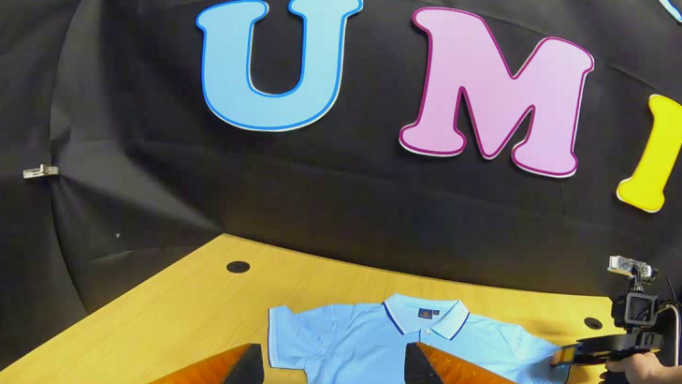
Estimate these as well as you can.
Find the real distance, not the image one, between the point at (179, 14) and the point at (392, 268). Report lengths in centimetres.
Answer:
80.8 cm
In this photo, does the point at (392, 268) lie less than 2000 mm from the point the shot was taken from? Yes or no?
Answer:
yes
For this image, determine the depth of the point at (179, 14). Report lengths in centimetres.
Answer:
47.9 cm
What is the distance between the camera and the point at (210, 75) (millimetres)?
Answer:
522 mm
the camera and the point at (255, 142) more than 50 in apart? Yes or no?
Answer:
no
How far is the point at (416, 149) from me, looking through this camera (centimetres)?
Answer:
51.1 cm
